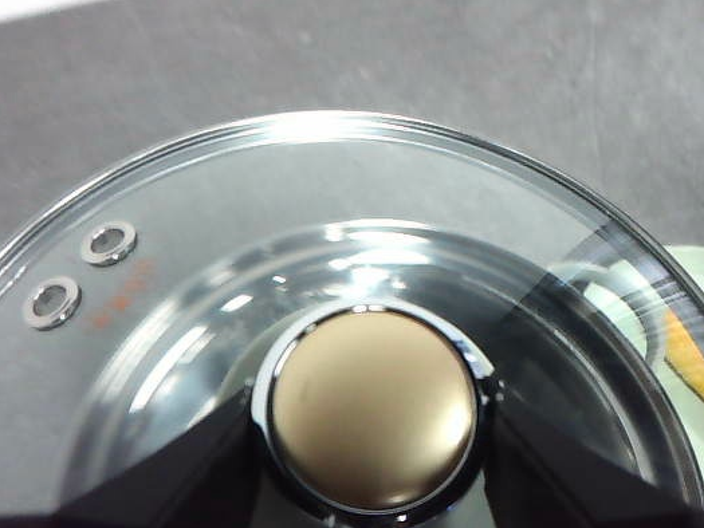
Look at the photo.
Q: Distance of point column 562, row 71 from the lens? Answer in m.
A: 0.599 m
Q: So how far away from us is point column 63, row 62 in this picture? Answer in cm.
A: 56.3 cm
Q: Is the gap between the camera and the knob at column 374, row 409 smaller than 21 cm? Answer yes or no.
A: yes
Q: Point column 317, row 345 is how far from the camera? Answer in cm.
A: 10.9 cm
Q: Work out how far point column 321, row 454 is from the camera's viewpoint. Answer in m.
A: 0.099 m
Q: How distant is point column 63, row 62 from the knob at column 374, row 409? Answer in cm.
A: 56.9 cm
